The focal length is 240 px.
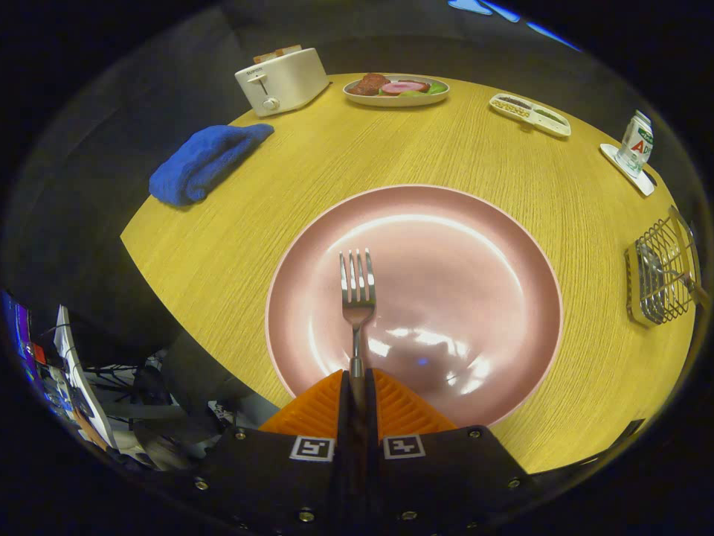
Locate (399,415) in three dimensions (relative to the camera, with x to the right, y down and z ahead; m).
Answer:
(0.018, 0.072, 0.085)

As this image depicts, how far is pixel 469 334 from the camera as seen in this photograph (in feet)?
0.463

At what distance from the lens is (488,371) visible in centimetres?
12.5

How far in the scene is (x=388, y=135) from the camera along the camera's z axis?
268 mm

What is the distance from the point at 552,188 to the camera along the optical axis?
0.622 feet

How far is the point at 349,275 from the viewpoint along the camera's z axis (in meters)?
0.172

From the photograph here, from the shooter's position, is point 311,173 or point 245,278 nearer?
point 245,278

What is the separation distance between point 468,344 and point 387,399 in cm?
7.1

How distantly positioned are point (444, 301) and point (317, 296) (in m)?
0.089

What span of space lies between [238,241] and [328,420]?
19.7 cm

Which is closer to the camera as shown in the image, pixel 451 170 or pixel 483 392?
pixel 483 392

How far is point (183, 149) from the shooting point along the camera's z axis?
237 mm

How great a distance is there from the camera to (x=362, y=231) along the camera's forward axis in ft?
0.609

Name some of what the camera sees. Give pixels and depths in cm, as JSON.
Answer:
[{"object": "pink plate", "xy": [473, 246], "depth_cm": 16.6}]

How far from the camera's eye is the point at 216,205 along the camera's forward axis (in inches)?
9.78

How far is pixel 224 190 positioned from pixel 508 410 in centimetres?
36.1

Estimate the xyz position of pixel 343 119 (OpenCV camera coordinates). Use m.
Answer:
(-0.022, -0.260, 0.307)
